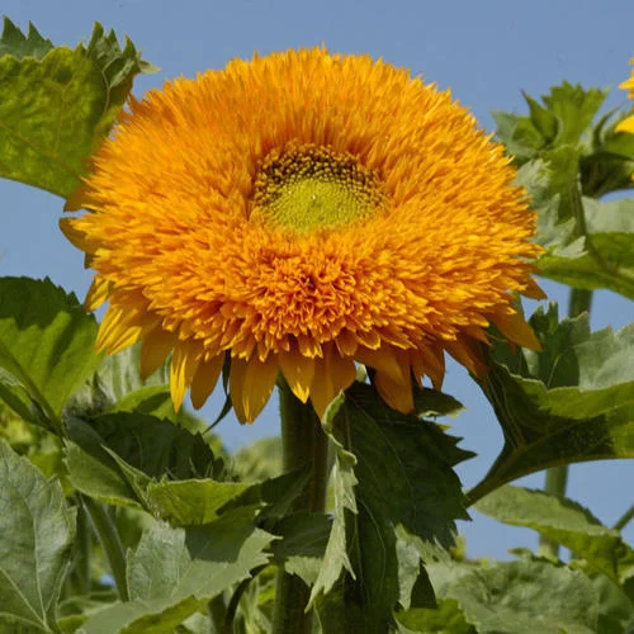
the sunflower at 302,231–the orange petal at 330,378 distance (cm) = 5.7
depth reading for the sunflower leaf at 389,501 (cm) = 68.0
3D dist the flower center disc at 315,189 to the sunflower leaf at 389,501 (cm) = 11.2
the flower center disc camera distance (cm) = 70.6
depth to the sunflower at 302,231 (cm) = 69.7
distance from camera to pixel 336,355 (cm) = 68.0
